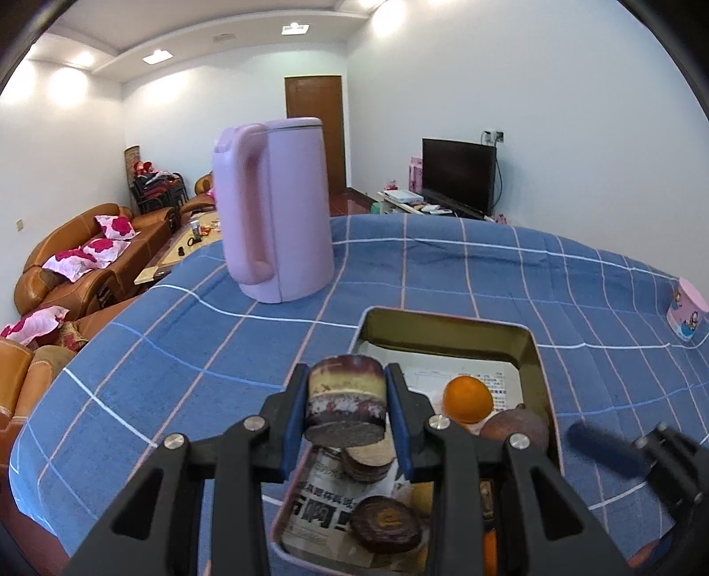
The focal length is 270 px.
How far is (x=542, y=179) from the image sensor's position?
42.34 inches

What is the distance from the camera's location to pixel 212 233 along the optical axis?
63.89 inches

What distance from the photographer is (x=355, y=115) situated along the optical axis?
331.4 cm

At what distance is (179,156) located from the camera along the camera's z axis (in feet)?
9.877

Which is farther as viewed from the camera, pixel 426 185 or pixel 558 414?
pixel 426 185

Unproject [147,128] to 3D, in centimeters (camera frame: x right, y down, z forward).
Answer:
(-296.7, -260.8, 256.9)

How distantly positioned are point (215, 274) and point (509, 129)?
1.732m

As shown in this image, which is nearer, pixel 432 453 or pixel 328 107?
pixel 432 453

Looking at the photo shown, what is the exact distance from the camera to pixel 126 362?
0.672ft

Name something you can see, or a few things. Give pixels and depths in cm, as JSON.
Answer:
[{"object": "purple cut fruit chunk", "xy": [346, 407], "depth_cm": 9.1}, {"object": "tray", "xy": [448, 321], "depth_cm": 22.0}, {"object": "newspaper liner", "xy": [328, 500], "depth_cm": 13.4}]

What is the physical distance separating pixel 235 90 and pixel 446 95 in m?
3.089

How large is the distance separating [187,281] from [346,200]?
13.015 ft

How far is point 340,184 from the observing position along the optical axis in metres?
4.149

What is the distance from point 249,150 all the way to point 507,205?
1.683 metres

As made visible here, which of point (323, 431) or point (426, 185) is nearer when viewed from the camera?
point (323, 431)

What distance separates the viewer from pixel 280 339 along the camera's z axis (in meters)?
0.271

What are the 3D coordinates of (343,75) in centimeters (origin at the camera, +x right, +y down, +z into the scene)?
(-5.5, -356.0, 314.5)

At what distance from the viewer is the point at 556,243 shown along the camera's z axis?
1.103 ft
